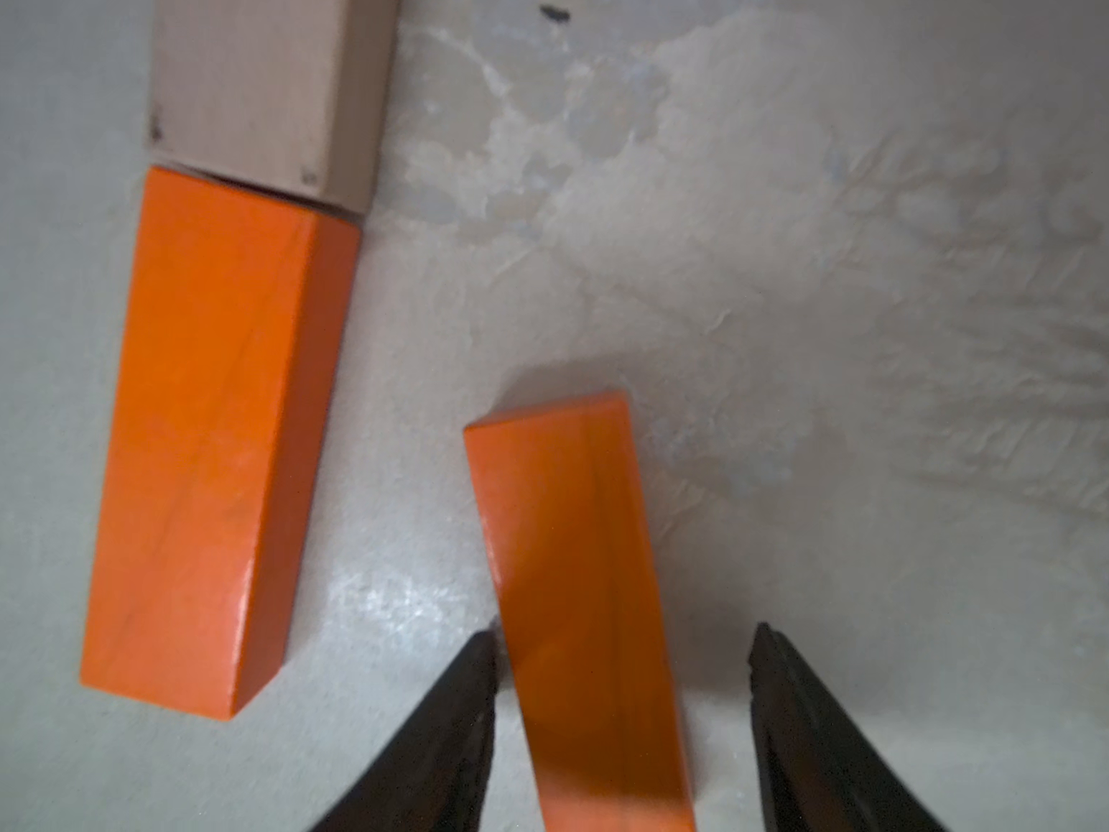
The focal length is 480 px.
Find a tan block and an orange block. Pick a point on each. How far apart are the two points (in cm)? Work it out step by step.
Tan block: pixel (273, 46), depth ~ 7.6 cm
Orange block: pixel (244, 261), depth ~ 8.0 cm
Gap in the image plane ~ 3.1 cm
Depth gap = 8.0 - 7.6 = 0.4 cm
Straight-line distance = sqrt(gap in the image plane**2 + depth gap**2) = sqrt(3.1**2 + 0.4**2) = 3.1 cm
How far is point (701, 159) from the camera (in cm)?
9.1
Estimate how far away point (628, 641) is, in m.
0.088
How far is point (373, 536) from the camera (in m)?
0.100
